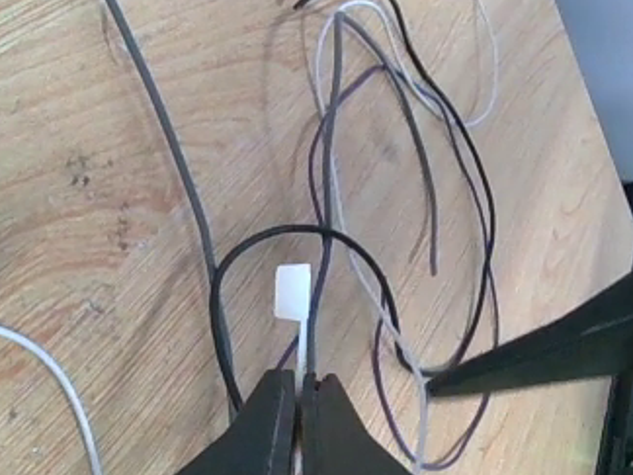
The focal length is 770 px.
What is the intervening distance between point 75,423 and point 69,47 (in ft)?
0.321

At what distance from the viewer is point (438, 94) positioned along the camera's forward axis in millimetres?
381

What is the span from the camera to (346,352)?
28.1 cm

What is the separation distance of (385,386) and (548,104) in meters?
0.293

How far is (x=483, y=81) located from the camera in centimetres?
43.5

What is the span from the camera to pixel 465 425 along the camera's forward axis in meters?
0.349

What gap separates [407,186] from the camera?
0.342m

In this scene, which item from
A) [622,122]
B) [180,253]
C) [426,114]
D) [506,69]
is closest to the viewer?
[180,253]

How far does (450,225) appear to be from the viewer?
0.370 metres

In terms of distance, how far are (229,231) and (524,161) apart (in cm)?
27.4

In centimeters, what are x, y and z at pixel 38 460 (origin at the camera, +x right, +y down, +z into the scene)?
(-6.5, 5.2, 17.2)

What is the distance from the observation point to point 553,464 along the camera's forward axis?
426 mm

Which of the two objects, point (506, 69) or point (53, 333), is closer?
point (53, 333)

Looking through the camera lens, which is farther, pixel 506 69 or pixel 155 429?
pixel 506 69

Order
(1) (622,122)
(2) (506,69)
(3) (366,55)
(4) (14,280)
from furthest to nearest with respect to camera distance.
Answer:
(1) (622,122), (2) (506,69), (3) (366,55), (4) (14,280)

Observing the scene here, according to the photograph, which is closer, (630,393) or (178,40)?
(178,40)

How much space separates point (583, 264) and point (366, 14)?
272 millimetres

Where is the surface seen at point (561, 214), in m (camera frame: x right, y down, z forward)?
(0.160, -0.015, 0.507)

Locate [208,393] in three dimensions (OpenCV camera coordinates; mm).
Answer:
(-32, 46, 220)

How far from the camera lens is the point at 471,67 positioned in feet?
1.394

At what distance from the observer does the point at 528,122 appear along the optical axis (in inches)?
19.01

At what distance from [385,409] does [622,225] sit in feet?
1.324

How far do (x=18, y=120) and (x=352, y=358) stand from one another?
149mm
